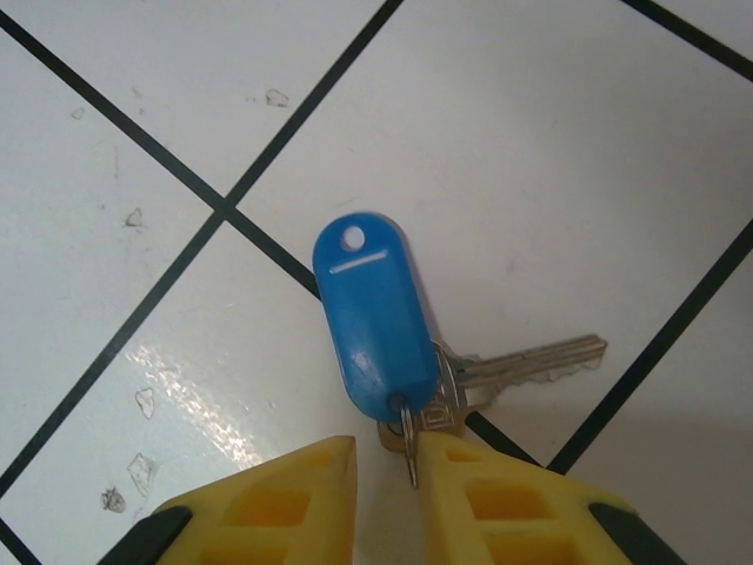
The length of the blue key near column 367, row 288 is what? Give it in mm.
45 mm, roughly.
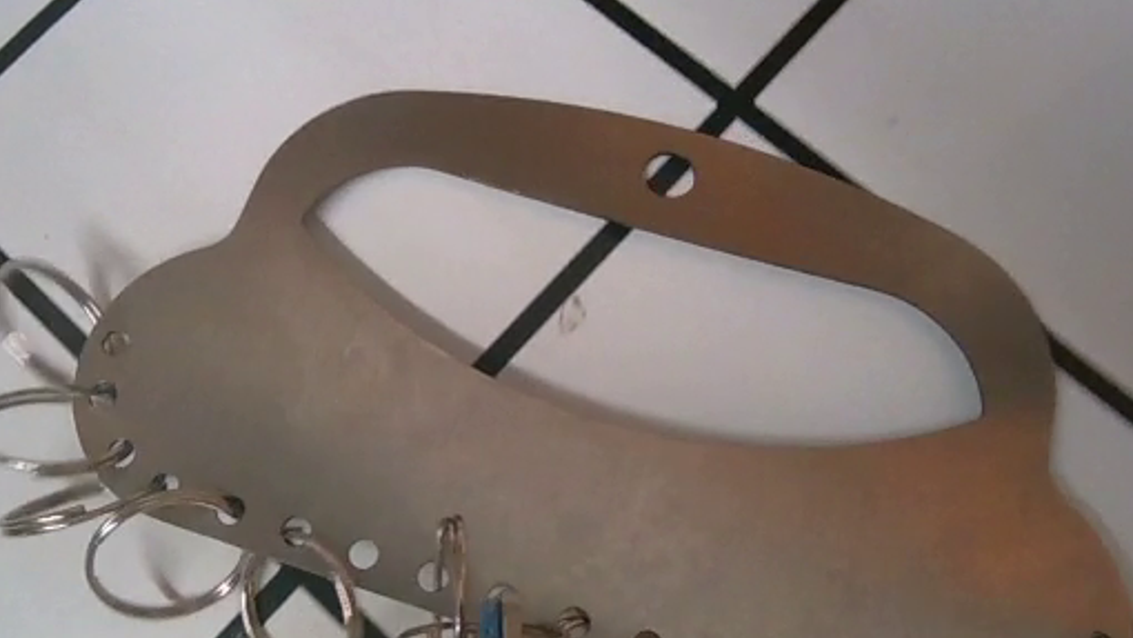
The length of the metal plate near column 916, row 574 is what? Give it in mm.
143 mm, roughly.
